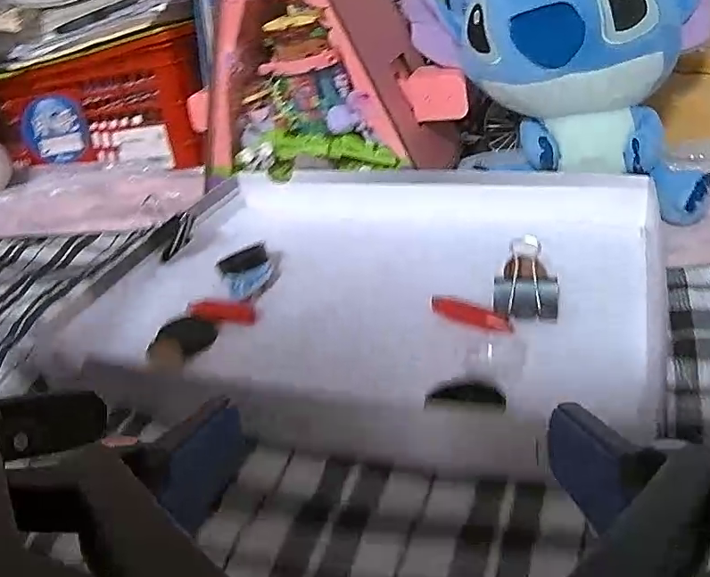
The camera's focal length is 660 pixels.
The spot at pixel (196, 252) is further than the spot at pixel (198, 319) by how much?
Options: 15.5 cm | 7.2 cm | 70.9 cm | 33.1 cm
7.2 cm
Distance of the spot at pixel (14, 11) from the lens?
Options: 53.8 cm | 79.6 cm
53.8 cm
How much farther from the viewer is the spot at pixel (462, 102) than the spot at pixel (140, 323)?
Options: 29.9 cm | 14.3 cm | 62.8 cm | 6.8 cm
6.8 cm
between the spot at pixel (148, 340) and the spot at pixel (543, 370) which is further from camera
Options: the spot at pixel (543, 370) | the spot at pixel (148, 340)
the spot at pixel (148, 340)
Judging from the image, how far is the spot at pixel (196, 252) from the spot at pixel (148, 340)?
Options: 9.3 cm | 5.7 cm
9.3 cm
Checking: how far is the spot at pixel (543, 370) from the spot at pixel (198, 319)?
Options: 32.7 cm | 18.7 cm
18.7 cm
